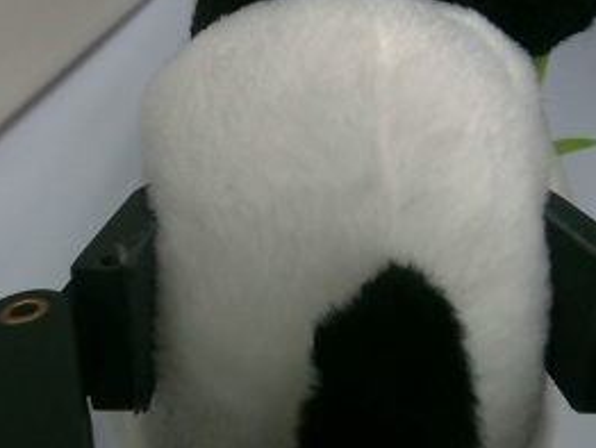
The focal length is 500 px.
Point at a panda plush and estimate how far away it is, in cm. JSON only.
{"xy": [349, 187], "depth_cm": 7.6}
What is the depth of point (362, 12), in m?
0.082
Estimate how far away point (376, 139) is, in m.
0.077
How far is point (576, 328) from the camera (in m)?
0.075
